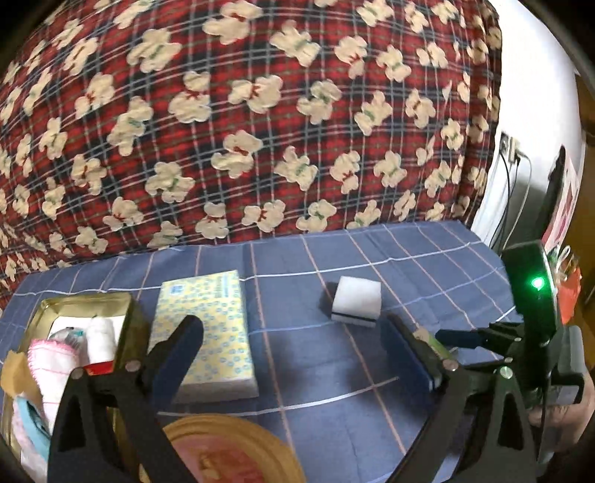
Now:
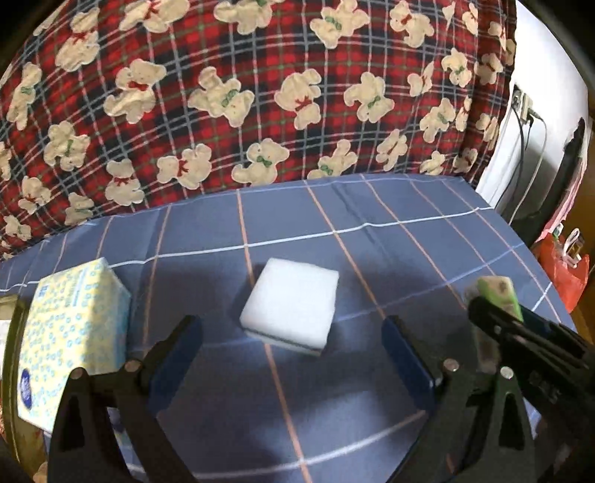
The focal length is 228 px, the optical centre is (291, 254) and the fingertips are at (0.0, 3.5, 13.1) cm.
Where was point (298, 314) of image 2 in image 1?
[364, 303]
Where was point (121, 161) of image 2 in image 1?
[217, 204]
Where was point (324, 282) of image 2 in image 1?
[374, 288]
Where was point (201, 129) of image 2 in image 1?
[280, 190]
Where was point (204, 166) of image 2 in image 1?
[278, 216]
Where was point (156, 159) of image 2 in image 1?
[244, 206]
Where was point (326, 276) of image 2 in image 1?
[375, 284]
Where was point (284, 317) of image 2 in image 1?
[357, 304]
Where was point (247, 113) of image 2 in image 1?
[312, 181]
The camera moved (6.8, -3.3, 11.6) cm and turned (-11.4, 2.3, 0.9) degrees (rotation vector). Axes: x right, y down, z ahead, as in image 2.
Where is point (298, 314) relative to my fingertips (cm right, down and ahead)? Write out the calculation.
In image 1: (364, 303)
Lens distortion: small
With the camera's turn undone = (364, 303) rotated by (11.4, -2.3, -0.9) degrees = (353, 256)
Parallax in y = 256 - 314 = -58 px
Pixels from centre = 256 - 254 = 2 px
Depth = (focal length × move down - pixels from centre × move ahead) / parallax = (228 × (-3.3) - 2 × 11.6) / (-58) = (-752.4 - 23.2) / (-58) = -775.6 / (-58) = 13.4 cm
Right of the camera = (x - centre x) × depth / focal length = (298 - 291) × 13.4 / 228 = 0.4 cm
Down from the camera = (y - centre y) × depth / focal length = (314 - 254) × 13.4 / 228 = 3.5 cm
From the fingertips = (right, down, depth) - fingertips = (0.4, 3.5, 13.4) - (0.0, 3.5, 13.1) = (0.4, 0.0, 0.3) cm
Between the fingers? yes
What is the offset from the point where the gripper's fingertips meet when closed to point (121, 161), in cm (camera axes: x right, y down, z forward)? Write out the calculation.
In image 1: (217, 204)
Lens distortion: too large to triangulate
Estimated depth ≈ 19.5 cm
Right of the camera ≈ -20.0 cm
Down from the camera ≈ -11.0 cm
From the fingertips = (right, down, depth) - fingertips = (-20.0, -11.0, 19.5) - (0.0, 3.5, 13.1) = (-20.0, -14.5, 6.4) cm
Between the fingers? no
